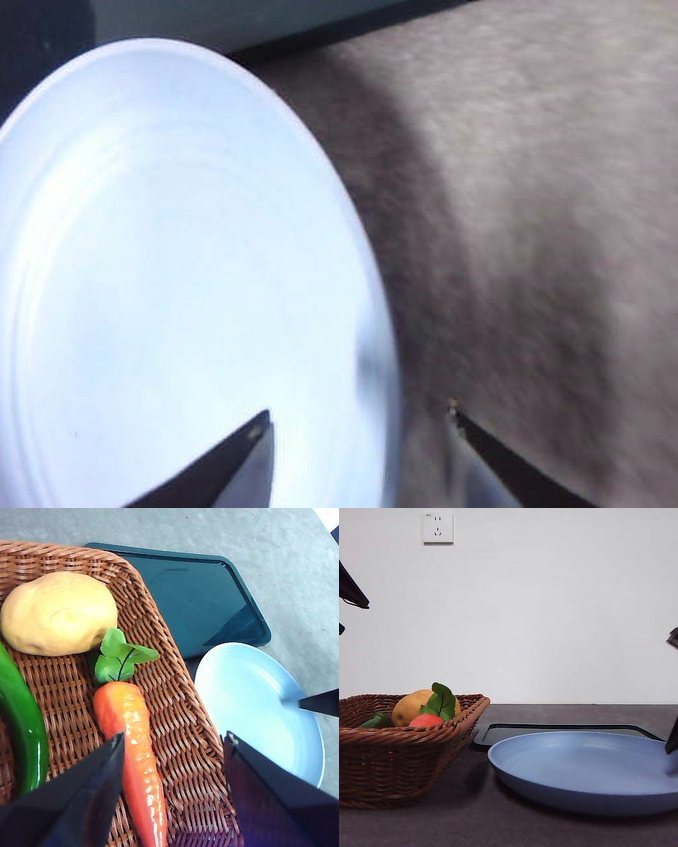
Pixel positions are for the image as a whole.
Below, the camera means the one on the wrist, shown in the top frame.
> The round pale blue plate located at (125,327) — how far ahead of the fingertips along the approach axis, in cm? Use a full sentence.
To be level with the round pale blue plate located at (125,327), the gripper must still advance 8 cm.
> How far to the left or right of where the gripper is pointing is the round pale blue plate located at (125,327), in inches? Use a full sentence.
Lining my fingers up with the round pale blue plate located at (125,327) takes a sideways move of 3 in left.
